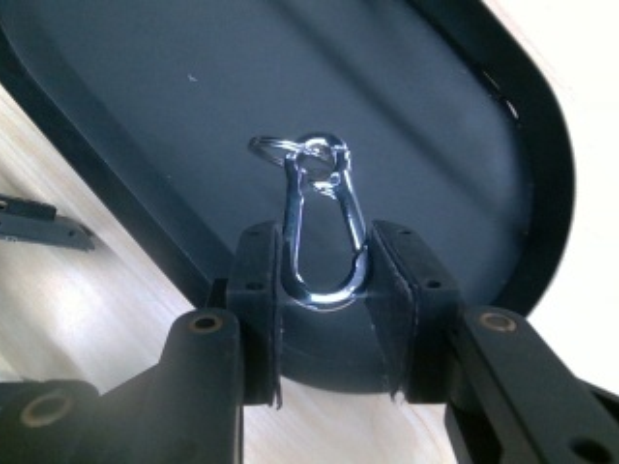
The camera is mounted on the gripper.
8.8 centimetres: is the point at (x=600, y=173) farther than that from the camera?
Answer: yep
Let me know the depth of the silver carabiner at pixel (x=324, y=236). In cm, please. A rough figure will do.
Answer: 19 centimetres
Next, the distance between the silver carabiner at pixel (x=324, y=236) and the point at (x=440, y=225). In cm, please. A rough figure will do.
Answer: 5 centimetres
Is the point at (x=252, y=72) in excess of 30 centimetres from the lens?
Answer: nope
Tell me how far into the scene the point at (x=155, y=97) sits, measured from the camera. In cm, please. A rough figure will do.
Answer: 19 centimetres
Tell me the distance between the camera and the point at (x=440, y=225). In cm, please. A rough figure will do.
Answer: 19 centimetres
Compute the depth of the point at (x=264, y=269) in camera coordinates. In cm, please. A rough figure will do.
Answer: 8 centimetres
